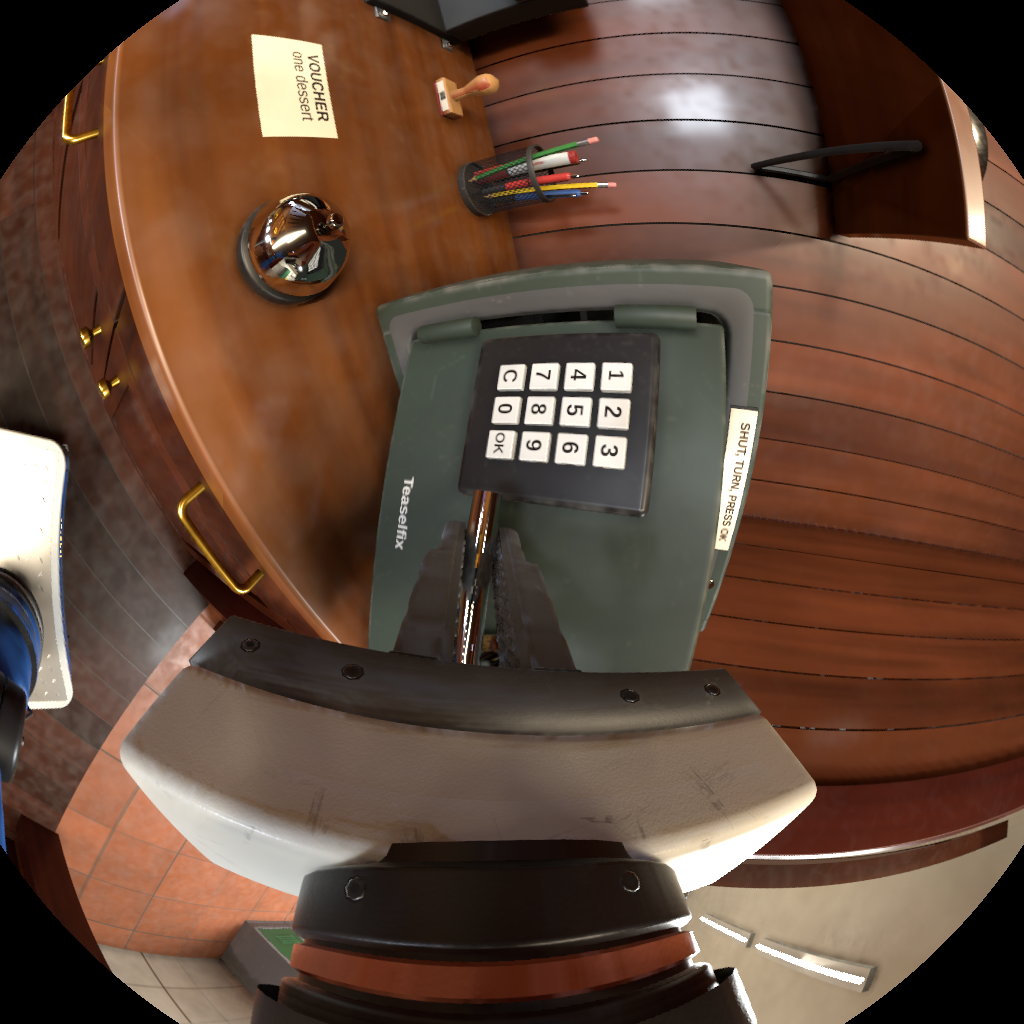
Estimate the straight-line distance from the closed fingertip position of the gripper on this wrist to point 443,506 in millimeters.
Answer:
55

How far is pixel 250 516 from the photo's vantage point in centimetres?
20.3

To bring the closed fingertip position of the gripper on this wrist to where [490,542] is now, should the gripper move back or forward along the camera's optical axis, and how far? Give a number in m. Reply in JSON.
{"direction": "back", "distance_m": 0.024}

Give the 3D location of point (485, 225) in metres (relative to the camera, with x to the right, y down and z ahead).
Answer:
(-0.035, -0.380, 0.385)

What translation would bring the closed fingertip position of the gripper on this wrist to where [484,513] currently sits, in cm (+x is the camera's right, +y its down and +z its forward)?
(0.5, -1.7, -2.6)

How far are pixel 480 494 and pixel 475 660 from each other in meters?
0.086

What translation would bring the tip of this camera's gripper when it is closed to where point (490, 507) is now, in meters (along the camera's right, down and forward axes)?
(0.008, -0.020, -0.025)

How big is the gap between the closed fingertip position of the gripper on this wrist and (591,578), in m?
0.067

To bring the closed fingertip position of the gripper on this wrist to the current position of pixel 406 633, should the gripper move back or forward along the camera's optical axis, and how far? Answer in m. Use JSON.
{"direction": "back", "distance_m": 0.110}

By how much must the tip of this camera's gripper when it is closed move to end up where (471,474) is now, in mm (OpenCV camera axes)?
(-7, -42, 23)

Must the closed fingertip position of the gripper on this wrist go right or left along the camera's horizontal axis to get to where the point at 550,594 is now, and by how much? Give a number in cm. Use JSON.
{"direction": "right", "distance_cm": 4.1}

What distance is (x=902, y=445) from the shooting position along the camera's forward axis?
355 millimetres

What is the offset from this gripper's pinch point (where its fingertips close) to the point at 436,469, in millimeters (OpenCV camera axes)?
(-34, -48, 47)

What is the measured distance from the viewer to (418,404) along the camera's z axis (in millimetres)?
265

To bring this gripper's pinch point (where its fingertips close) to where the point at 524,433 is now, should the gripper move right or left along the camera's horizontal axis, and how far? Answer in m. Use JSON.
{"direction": "right", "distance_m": 0.026}

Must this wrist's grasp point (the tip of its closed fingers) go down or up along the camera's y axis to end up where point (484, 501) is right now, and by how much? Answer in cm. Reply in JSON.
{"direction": "up", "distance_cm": 2.3}

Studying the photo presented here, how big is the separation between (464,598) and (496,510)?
0.154 feet

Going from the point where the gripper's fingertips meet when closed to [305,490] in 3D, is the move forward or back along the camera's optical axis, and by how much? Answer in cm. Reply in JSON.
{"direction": "forward", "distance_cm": 3.6}

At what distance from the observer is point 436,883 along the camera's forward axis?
0.024 m
